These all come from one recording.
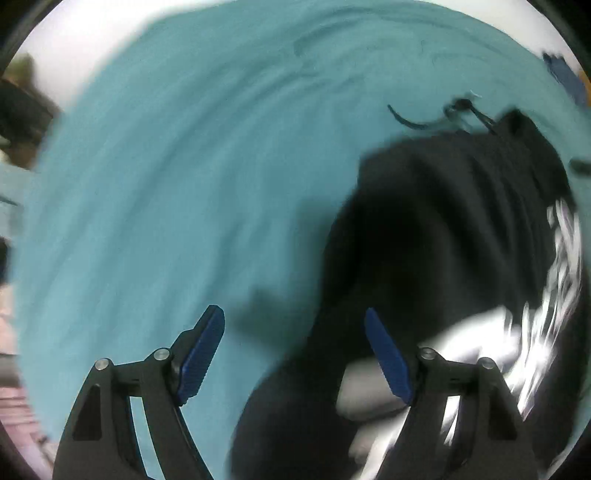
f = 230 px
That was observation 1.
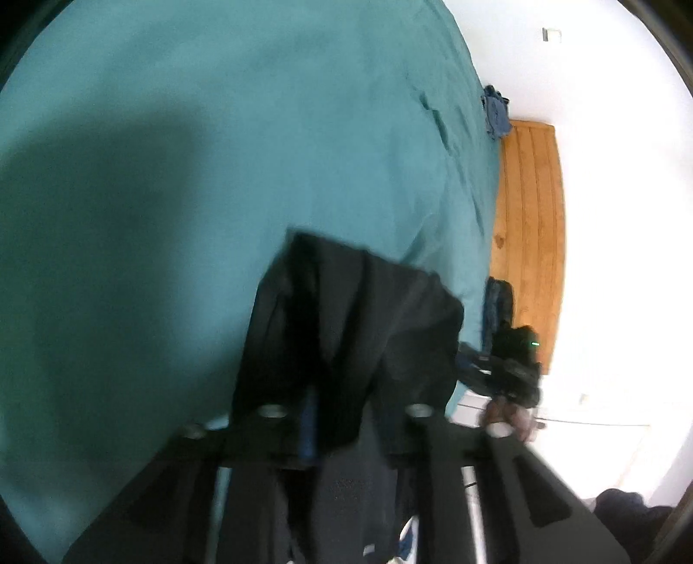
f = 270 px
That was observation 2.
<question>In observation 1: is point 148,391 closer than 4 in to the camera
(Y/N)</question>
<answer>Y</answer>
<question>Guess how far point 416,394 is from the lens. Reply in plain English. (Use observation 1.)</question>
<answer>Somewhere near 2.1 in.</answer>
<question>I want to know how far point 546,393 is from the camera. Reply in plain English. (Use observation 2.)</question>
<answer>Its depth is about 46.8 in.</answer>
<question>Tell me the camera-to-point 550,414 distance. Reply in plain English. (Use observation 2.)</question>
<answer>Estimated at 45.7 in.</answer>
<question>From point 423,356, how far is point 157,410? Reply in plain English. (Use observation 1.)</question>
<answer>Roughly 3.6 in in a straight line.</answer>
